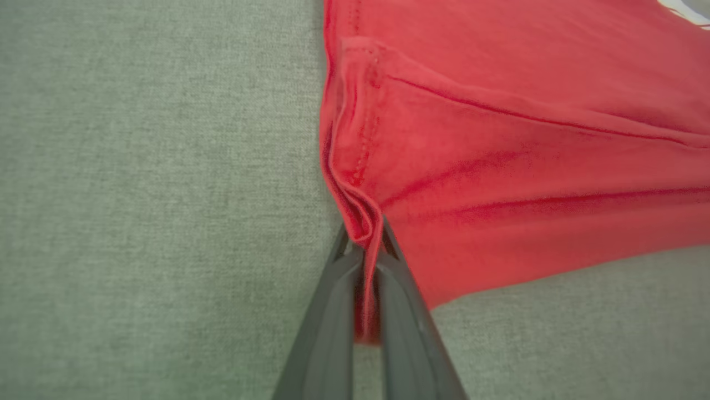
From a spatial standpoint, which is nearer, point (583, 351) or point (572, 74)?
point (583, 351)

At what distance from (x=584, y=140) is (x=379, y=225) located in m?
0.12

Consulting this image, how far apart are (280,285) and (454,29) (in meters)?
0.17

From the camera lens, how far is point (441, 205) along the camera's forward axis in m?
0.12

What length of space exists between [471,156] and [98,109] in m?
0.16

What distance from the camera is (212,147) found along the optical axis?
105 mm

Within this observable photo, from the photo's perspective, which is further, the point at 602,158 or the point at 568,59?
the point at 568,59

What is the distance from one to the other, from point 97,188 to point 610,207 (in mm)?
219

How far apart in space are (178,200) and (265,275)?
0.04 m

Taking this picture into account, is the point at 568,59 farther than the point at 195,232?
Yes

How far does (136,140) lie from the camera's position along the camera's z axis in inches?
3.97

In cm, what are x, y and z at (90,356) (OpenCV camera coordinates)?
(-8.5, 4.7, 8.0)

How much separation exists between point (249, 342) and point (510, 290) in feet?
0.33

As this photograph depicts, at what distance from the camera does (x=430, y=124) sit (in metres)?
0.12

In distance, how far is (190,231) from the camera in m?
0.10

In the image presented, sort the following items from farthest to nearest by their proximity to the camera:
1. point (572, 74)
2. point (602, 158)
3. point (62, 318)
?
point (572, 74) > point (602, 158) > point (62, 318)

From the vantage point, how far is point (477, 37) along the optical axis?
15.4 centimetres

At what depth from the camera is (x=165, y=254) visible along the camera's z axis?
9.2 cm

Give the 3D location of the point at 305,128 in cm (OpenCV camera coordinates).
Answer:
(-2.1, -3.5, 11.3)

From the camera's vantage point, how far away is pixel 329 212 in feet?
0.34

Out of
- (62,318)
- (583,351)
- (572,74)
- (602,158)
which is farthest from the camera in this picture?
(572,74)

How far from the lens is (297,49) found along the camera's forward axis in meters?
0.13

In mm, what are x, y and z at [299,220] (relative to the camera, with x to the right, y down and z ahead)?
(-21, 4, 102)
